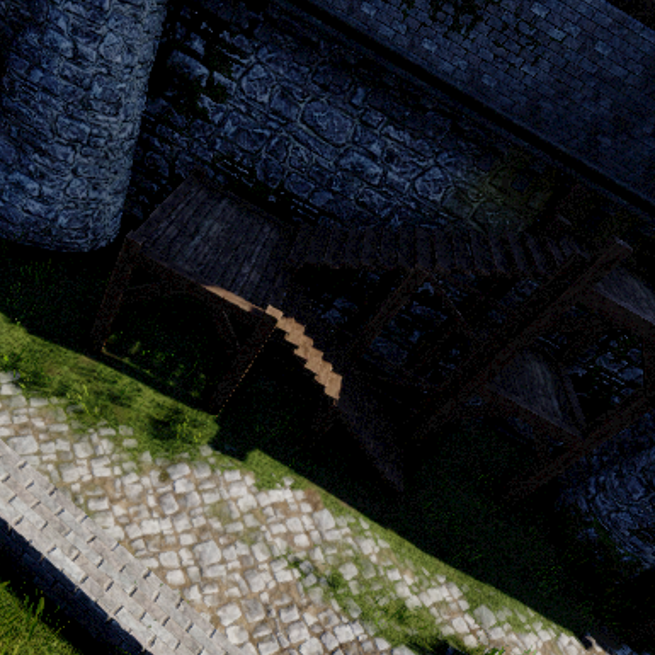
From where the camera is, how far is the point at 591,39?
1161 centimetres

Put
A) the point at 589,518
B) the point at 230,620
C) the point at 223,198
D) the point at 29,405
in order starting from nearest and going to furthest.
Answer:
the point at 230,620, the point at 29,405, the point at 223,198, the point at 589,518

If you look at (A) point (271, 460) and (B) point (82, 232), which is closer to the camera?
(A) point (271, 460)

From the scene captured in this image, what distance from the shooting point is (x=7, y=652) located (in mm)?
4033

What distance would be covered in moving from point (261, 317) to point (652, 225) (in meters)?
9.56

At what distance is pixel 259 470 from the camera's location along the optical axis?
11.6 m

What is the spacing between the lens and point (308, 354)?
11.4 m

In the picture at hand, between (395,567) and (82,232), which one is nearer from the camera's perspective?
(395,567)

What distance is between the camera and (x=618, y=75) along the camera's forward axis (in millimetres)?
11935

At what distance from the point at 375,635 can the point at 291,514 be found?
8.50ft

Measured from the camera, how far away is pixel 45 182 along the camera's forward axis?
11.9m

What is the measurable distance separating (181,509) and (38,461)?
9.12ft

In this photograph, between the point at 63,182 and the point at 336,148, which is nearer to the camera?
the point at 63,182

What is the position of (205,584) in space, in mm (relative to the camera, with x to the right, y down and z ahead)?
(-2192, 4471, 9378)

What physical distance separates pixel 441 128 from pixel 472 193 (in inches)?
71.8

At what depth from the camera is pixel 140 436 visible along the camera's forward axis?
10.8 metres

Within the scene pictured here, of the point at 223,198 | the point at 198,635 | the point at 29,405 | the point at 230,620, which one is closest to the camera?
the point at 198,635

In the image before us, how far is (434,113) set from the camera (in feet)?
43.1

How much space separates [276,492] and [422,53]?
9.88 meters

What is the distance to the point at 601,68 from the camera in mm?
11883

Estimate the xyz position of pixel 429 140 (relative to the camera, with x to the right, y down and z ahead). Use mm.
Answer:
(2342, -4521, 13483)

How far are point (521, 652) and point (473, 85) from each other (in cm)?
1191

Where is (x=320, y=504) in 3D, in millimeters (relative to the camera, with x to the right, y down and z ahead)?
(-241, 3794, 11884)
